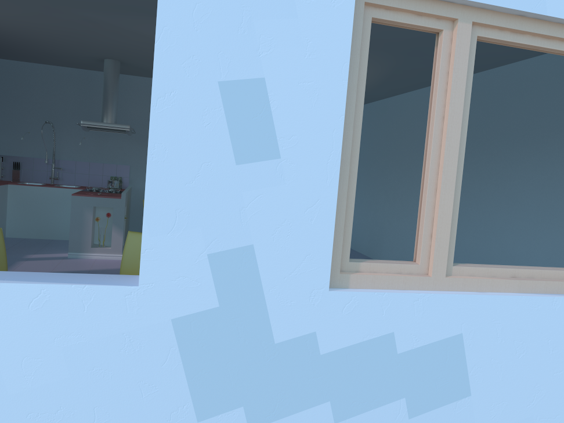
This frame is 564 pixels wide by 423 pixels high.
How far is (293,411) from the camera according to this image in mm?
2139

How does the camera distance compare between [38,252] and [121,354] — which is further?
[38,252]

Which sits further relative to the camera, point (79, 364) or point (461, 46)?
point (461, 46)

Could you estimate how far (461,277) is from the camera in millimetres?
2357

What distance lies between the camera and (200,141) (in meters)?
1.95

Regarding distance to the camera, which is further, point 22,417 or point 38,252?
point 38,252

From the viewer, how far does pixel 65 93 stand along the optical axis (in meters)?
7.70

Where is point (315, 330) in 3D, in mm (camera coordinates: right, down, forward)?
(141, 492, 2130)

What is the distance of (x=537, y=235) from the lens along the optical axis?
441 cm

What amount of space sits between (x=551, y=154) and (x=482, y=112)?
123 centimetres

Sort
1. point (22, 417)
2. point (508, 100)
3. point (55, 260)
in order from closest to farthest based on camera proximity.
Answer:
point (22, 417) < point (508, 100) < point (55, 260)

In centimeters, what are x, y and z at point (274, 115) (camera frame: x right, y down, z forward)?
(-3, -38, 201)

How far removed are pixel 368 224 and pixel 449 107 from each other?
6086 mm

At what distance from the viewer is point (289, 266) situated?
6.82 feet

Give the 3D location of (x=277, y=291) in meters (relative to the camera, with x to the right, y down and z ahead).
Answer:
(-0.02, 0.32, 2.08)

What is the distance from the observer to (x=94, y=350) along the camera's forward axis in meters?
1.92

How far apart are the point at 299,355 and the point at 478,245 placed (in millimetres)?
3648

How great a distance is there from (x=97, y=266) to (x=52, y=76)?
3.53 metres

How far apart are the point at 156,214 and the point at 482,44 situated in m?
3.86

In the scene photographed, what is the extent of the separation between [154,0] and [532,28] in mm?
2994

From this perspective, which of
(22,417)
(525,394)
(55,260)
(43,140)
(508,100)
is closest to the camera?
(22,417)

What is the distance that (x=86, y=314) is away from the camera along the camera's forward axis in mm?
1902

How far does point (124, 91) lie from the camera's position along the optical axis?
790 cm
